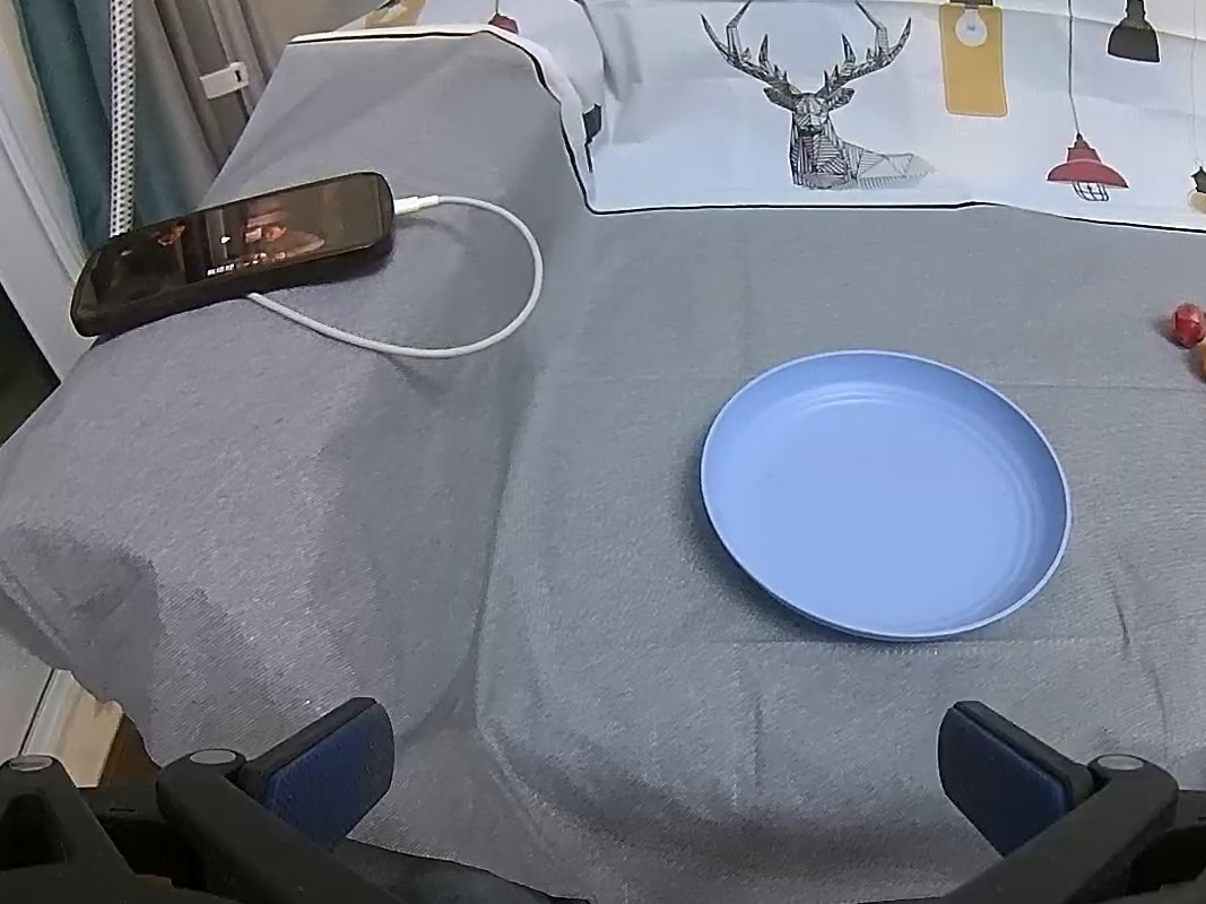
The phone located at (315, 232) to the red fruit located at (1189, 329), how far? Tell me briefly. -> 55.5 centimeters or so.
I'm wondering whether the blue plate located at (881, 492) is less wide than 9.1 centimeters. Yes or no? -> No.
